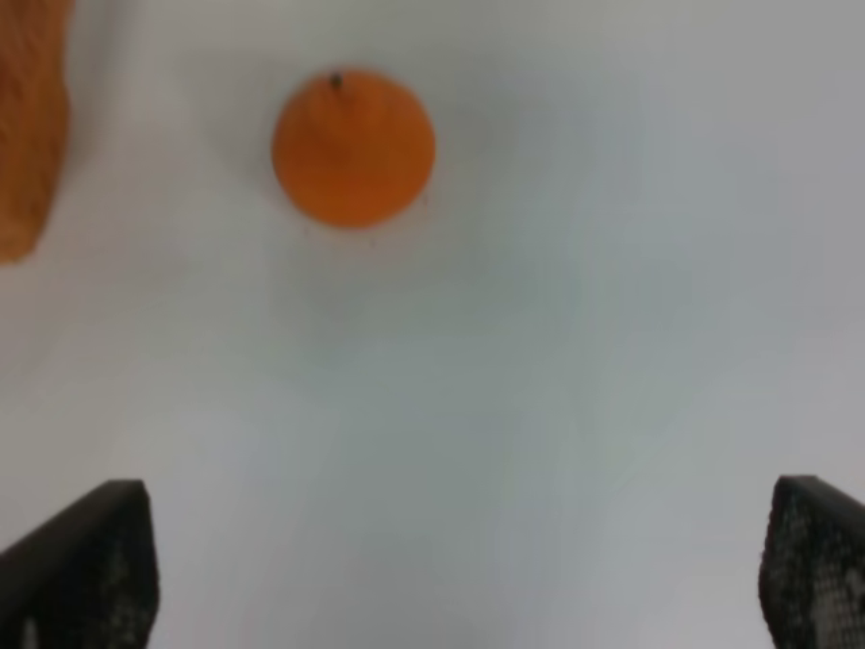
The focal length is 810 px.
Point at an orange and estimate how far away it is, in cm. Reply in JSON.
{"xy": [354, 146], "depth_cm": 39.0}
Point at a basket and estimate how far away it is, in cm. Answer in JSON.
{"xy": [27, 123], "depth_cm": 39.4}
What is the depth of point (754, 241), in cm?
43.4
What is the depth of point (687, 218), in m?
0.44
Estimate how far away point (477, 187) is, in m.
0.45
